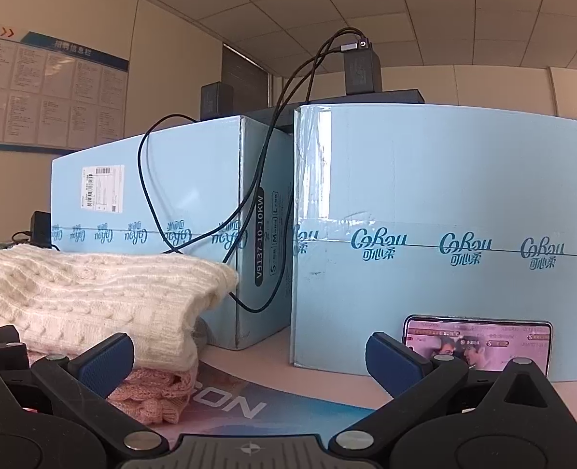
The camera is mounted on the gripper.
Determine whether the cream sweater at (91, 294) or point (334, 66) is closer to the camera.
Closer: the cream sweater at (91, 294)

Determine whether point (479, 230) or point (416, 24) is closer to the camera.
Closer: point (479, 230)

Determine whether point (448, 334) or point (109, 51) is closer to the camera.
Closer: point (448, 334)

Need depth of the phone at (476, 343) from the camera. A rough figure will do.
It's 0.30 m away.

Give the depth of point (391, 313) relative to the camera. A rough figure will do.
About 0.34 m.

